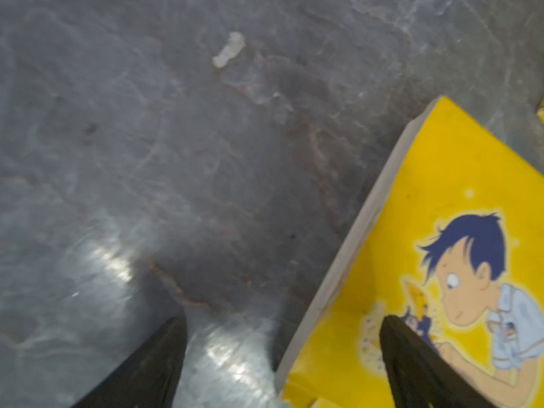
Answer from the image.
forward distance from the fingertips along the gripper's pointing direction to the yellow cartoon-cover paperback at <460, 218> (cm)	3.2
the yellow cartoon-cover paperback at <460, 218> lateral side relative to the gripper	right
